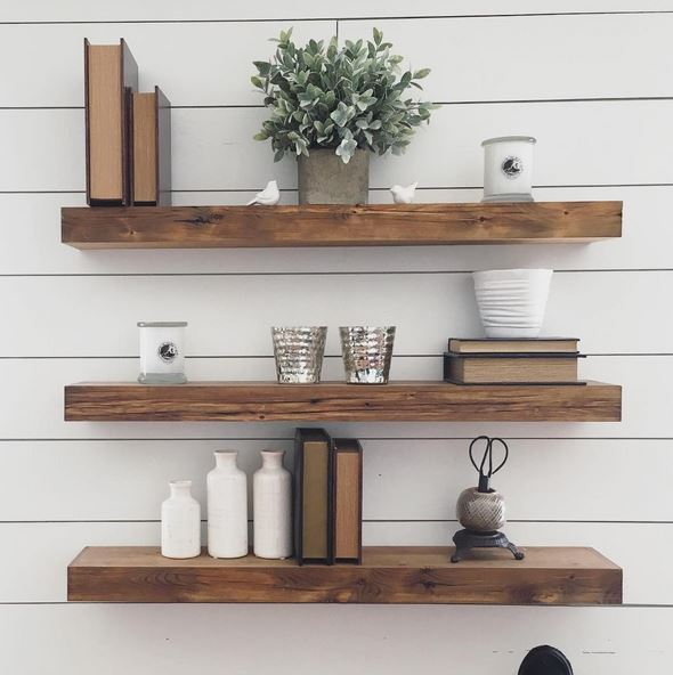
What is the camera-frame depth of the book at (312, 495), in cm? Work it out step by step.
Edges: (313, 428), (312, 563)
Actual size across the line of sight ≈ 24.5 cm
Apparent size = √((313 − 312)² + (563 − 428)²) = 135 px
Focal length ≈ 720 px
Distance = focal length × actual size / apparent size = 720 × 24.5 / 135 = 130.7 cm
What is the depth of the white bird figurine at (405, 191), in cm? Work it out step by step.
Edges: (389, 191), (416, 191)
Actual size across the line of sight ≈ 4.9 cm
Apparent size = 416 − 389 = 27 px
Distance = focal length × actual size / apparent size = 720 × 4.9 / 27 = 130.7 cm
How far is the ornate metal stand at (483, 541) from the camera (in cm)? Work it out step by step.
Edges: (450, 557), (523, 554)
Actual size across the line of sight ≈ 13.7 cm
Apparent size = √((523 − 450)² + (557 − 554)²) = 73 px
Distance = focal length × actual size / apparent size = 720 × 13.7 / 73 = 135.1 cm
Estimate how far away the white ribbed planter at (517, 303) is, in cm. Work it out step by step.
Edges: (472, 277), (552, 277)
Actual size across the line of sight ≈ 14.8 cm
Apparent size = 552 − 472 = 80 px
Distance = focal length × actual size / apparent size = 720 × 14.8 / 80 = 133.2 cm
